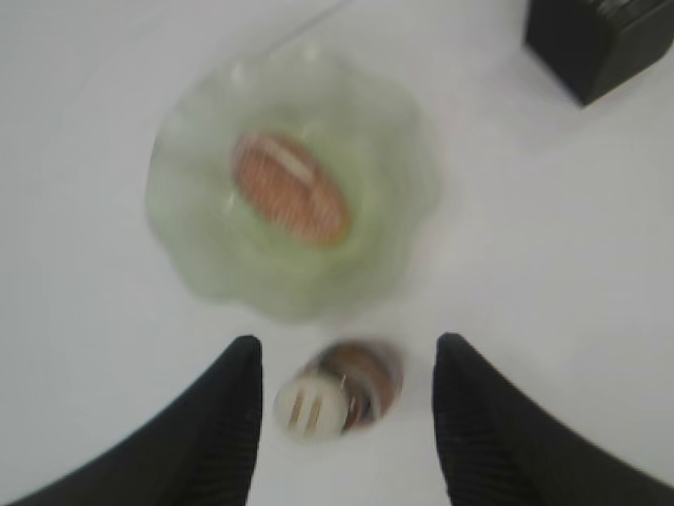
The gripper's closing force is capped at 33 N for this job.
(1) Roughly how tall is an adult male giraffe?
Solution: An adult male giraffe is usually about 5 to 5.5 metres tall.
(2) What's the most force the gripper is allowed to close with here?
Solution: 33 N
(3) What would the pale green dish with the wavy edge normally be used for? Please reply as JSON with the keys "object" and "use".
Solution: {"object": "pale green wavy-edged dish", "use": "holding or serving food"}
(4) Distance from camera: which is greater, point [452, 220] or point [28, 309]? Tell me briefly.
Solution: Looks like point [28, 309].
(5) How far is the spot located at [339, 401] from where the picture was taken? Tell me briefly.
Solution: Depth: 22.8 centimetres.
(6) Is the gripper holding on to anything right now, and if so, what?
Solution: No, its two black fingers are open and it isn't holding anything.
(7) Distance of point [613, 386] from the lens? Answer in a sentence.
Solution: Its depth is about 34.9 centimetres.
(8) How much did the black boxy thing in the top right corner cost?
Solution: I can't tell its price from the photo.
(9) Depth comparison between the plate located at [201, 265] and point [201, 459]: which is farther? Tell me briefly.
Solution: the plate located at [201, 265]
